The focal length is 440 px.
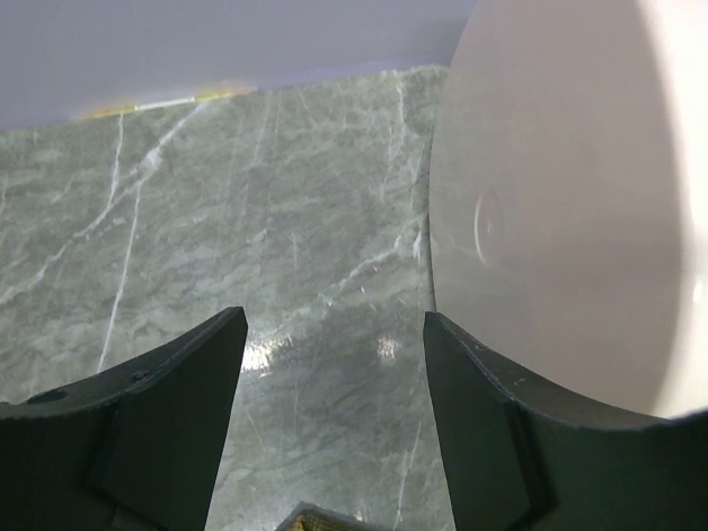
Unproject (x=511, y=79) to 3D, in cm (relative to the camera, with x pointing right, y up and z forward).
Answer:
(6.4, 7.5, 17.8)

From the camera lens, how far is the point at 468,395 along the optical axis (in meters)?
0.096

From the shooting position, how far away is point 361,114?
36.4cm

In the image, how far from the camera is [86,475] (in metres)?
0.062

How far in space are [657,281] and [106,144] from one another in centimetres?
36.7

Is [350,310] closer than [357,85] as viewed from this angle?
Yes

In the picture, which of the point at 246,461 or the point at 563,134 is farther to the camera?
the point at 246,461

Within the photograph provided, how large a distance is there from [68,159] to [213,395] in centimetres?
30.7

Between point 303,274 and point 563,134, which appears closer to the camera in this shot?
point 563,134

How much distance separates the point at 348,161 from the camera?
1.167ft

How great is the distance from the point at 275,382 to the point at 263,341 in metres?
0.032

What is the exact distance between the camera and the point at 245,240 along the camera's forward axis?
13.25 inches

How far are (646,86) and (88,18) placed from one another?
1.020 feet

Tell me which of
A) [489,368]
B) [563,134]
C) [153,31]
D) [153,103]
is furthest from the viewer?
[153,103]

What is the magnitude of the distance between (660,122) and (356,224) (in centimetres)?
25.2

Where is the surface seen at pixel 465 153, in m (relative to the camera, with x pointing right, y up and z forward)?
(0.061, 0.061, 0.241)

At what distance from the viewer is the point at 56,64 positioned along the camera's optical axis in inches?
11.91

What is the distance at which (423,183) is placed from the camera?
0.358 meters

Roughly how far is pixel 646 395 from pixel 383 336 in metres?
0.227

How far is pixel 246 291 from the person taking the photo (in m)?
0.330

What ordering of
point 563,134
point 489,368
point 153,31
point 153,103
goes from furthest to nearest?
point 153,103
point 153,31
point 563,134
point 489,368

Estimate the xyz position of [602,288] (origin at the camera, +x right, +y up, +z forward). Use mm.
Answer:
(73, -7, 128)

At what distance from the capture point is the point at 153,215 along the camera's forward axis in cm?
33.3
